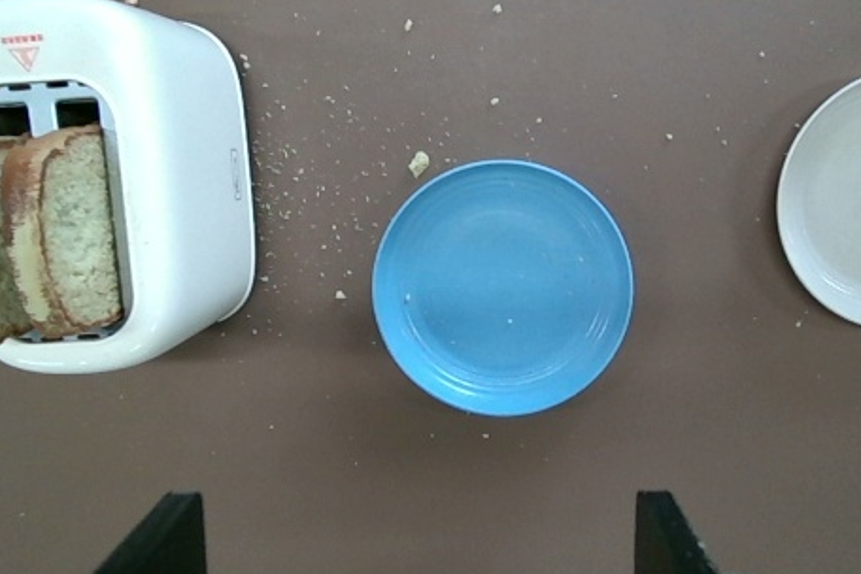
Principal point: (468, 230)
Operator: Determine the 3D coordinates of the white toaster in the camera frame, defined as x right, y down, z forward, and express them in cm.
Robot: -24.2, -9.4, 40.6
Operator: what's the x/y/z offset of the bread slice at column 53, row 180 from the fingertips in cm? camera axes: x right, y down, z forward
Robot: -19.7, -8.7, 19.8
